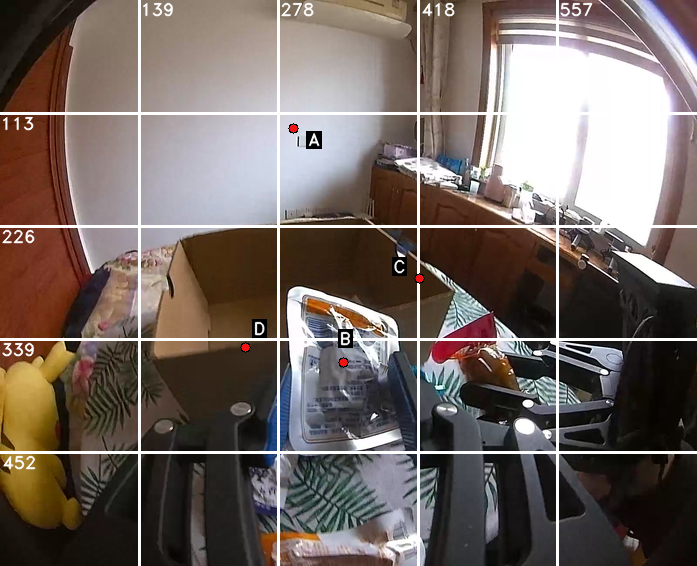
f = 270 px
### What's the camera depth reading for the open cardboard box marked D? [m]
Roughly 0.193 m.

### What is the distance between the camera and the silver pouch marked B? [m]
Roughly 0.118 m.

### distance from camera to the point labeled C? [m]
That's 0.335 m.

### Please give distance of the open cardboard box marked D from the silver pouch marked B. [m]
I get 0.108 m.

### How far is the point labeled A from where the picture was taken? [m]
Approximately 1.731 m.

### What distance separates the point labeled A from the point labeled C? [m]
Around 1.904 m, point to point.

